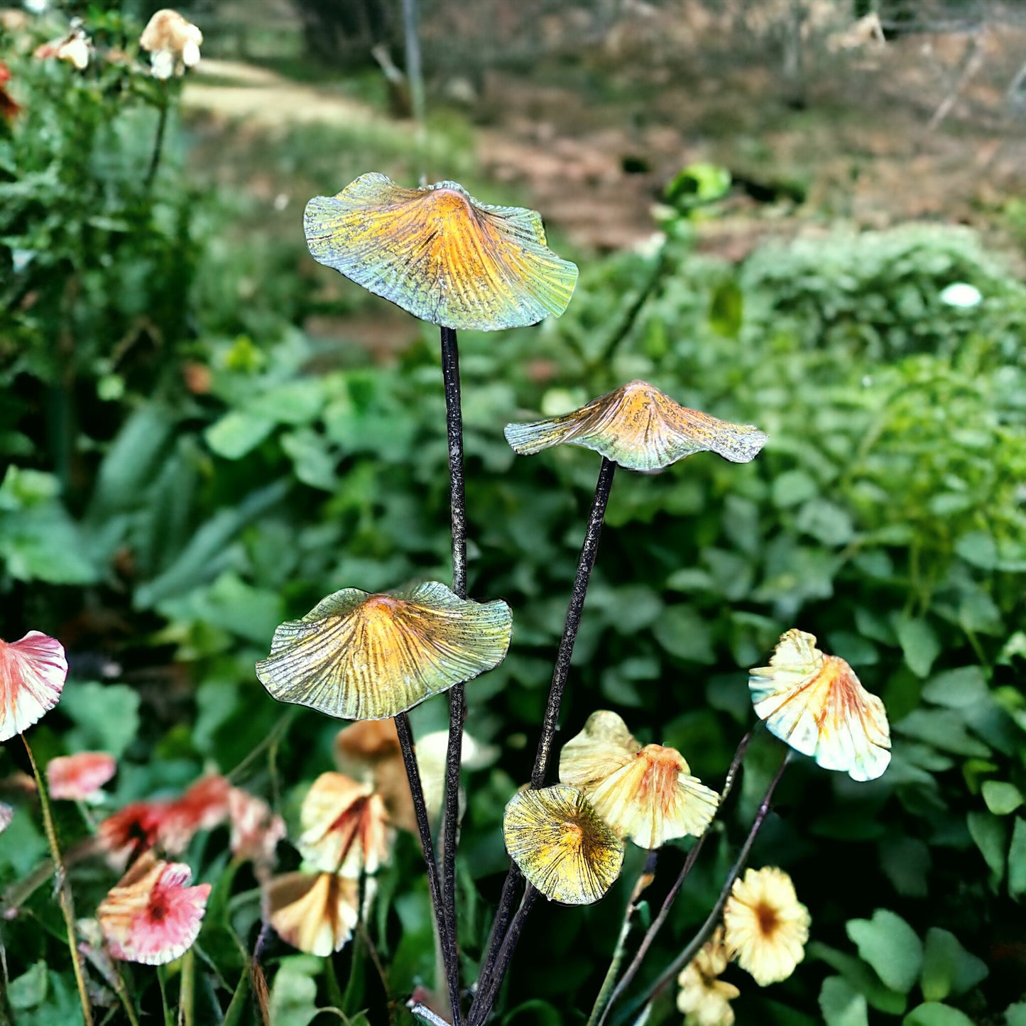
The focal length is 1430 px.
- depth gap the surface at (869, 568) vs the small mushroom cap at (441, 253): 240 mm
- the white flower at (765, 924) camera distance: 456 mm
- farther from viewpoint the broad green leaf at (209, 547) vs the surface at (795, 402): the broad green leaf at (209, 547)
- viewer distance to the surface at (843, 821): 567 mm
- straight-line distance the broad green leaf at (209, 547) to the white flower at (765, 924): 476 mm
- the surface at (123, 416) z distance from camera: 861 mm
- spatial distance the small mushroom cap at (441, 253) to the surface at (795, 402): 371 mm
